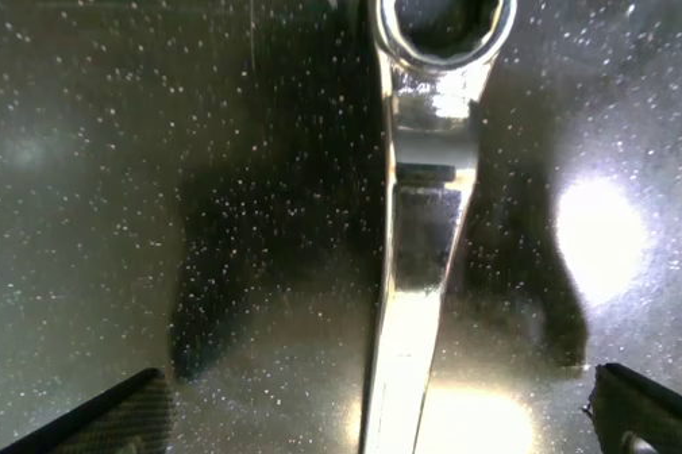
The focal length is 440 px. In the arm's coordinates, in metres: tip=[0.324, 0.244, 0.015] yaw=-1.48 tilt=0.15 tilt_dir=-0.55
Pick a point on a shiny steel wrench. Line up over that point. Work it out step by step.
Shiny steel wrench: at (432, 85)
Where the gripper would land: (373, 395)
Offset right in the image ≈ 0.010 m
Offset up in the image ≈ 0.064 m
Image right, in the arm's axes = (cos(yaw), sin(yaw)) = (cos(-1.48), sin(-1.48)) = (0.091, -0.996)
Image up, in the arm's axes = (-sin(yaw), cos(yaw)) = (0.996, 0.091)
Move = offset right × image right + offset up × image up = 0.010 × (0.091, -0.996) + 0.064 × (0.996, 0.091) = (0.065, -0.004) m
Target = tip + move = (0.324, 0.244) + (0.065, -0.004) = (0.389, 0.240) m
Length of the move = √(0.065² + (-0.004)²) = 0.065 m
Lined up already (within 0.02 m)? 0.065 ≥ 0.02, so no
